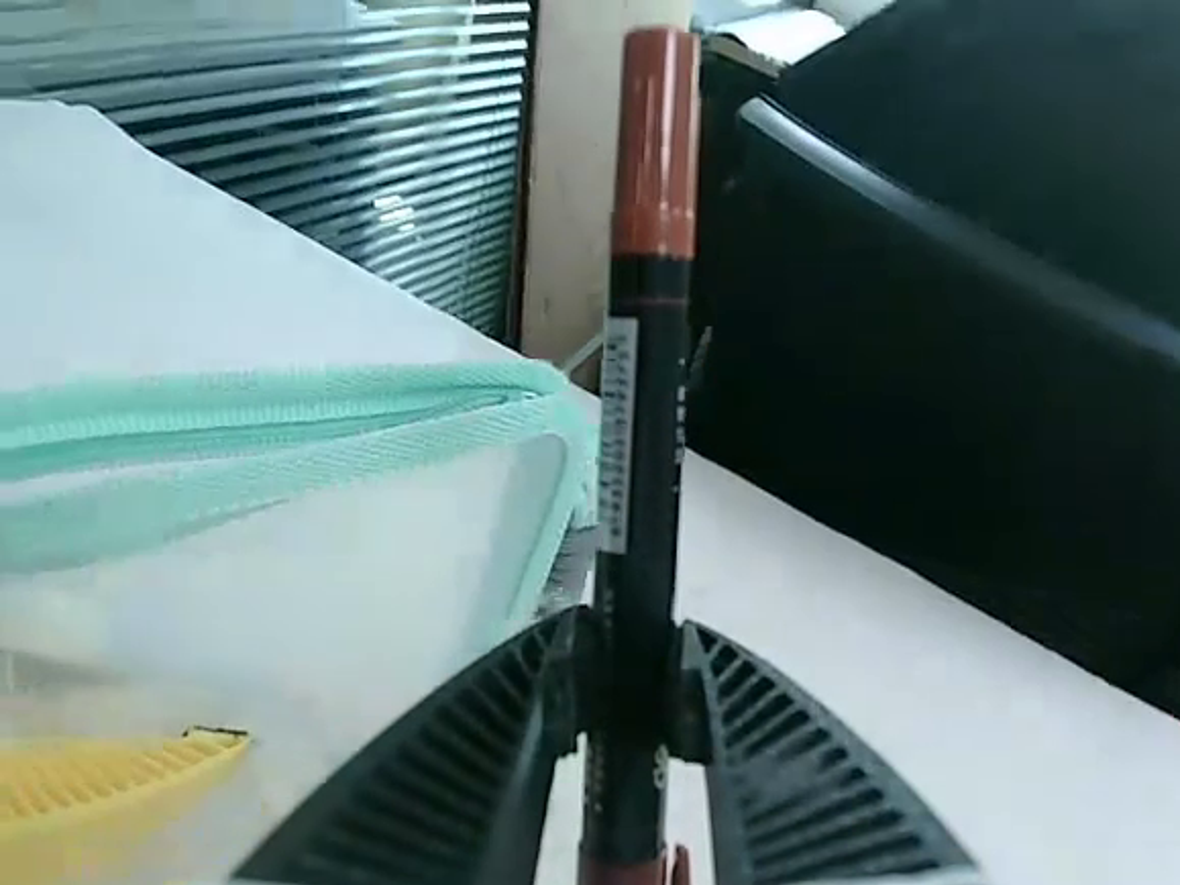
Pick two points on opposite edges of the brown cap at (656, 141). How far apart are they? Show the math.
True size ≈ 1.1 cm
Edge pixels: (620, 140), (698, 143)
Size in pixels = √((698 − 620)² + (143 − 140)²) = 78 px
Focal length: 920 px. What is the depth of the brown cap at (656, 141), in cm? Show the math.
Distance from the camera = focal length × true size ÷ size in pixels = 920 × 1.1 ÷ 78 = 13.0 cm
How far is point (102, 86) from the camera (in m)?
0.75
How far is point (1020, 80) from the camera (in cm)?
62.7
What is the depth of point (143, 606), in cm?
37.8
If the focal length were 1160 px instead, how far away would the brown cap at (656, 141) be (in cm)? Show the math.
Distance from the camera = focal length × true size ÷ size in pixels = 1160 × 1.1 ÷ 78 = 16.4 cm
